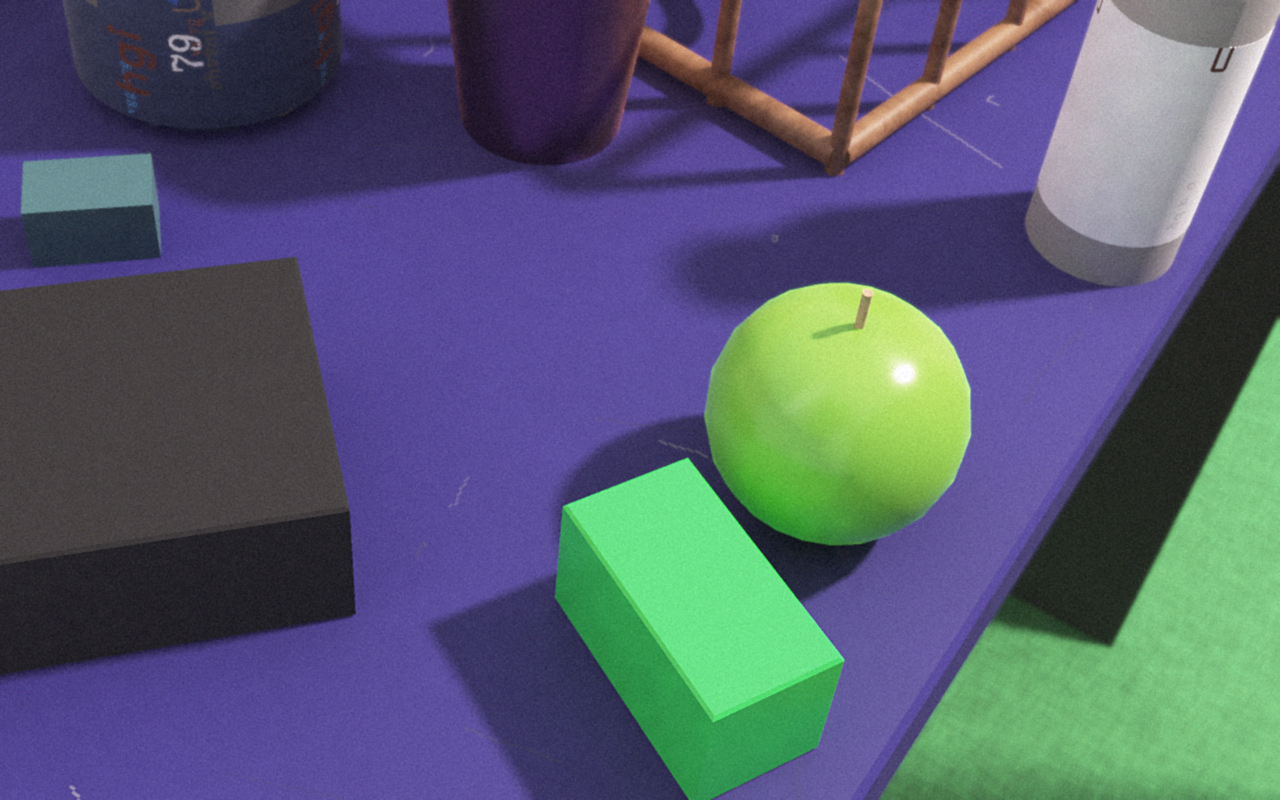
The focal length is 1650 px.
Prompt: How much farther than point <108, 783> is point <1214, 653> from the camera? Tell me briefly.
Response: About 1212 millimeters further away.

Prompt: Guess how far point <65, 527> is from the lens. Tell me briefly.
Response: Roughly 337 millimeters from the viewpoint.

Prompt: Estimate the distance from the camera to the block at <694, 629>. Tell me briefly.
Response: Approximately 338 millimeters.

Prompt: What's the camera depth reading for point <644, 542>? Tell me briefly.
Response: Approximately 353 millimeters.

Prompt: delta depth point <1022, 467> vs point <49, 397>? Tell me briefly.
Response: About 64 millimeters further away.

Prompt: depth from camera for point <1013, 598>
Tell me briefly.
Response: Point <1013, 598> sits about 1576 millimeters away.

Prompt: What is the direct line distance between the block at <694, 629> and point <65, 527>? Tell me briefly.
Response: approx 130 millimeters

